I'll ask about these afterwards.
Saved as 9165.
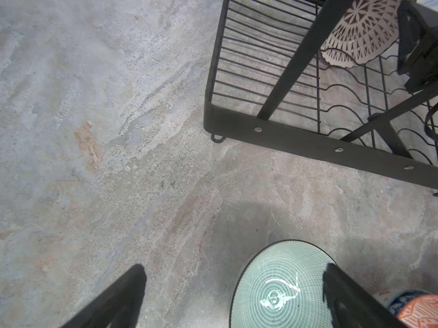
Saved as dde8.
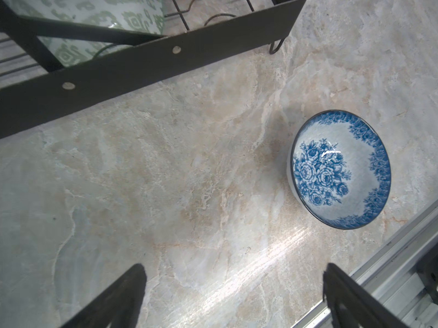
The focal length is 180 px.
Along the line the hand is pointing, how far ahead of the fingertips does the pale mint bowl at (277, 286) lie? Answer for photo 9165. It's 63 millimeters.
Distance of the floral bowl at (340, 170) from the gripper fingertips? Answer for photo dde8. Estimated at 204 millimeters.
